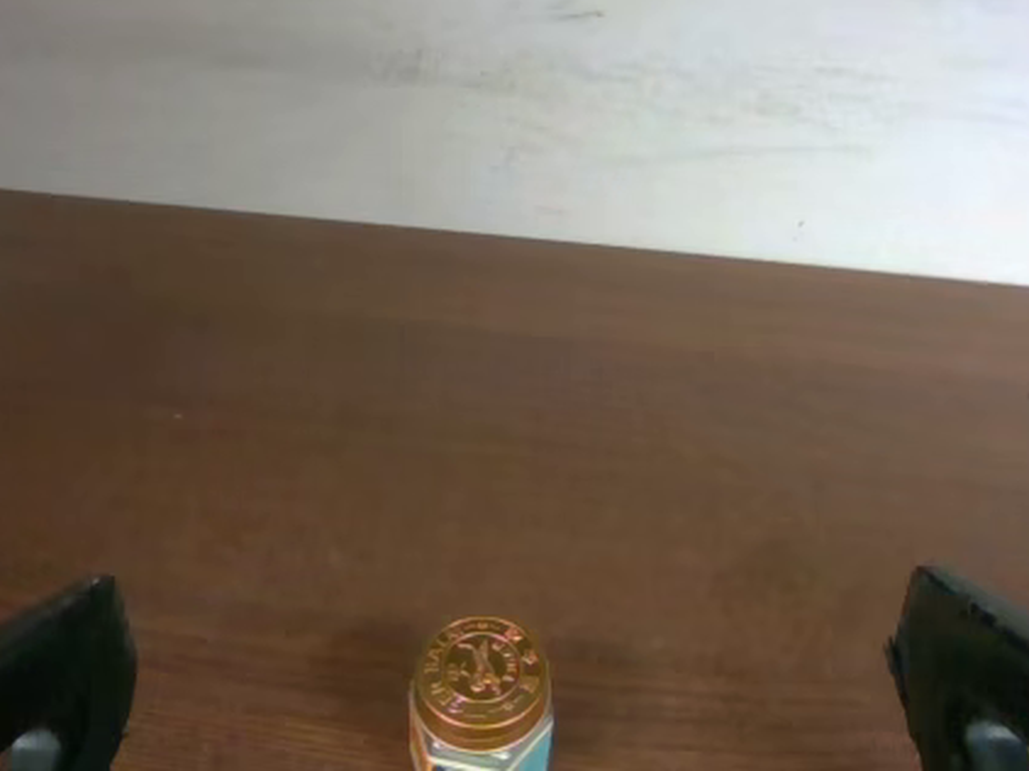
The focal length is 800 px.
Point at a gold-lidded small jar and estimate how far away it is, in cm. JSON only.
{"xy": [484, 674], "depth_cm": 22.5}
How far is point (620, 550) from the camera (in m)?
0.341
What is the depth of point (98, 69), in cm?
62.0
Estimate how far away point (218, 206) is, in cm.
66.1
